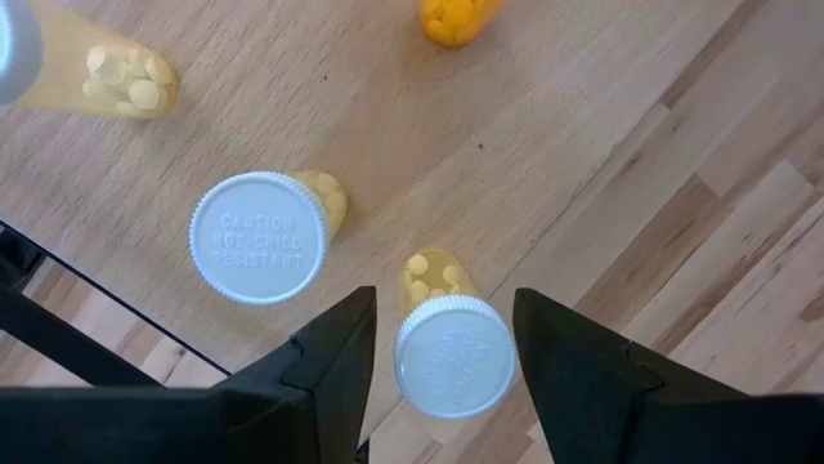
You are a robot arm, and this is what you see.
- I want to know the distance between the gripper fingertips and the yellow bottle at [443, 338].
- ~2.6 centimetres
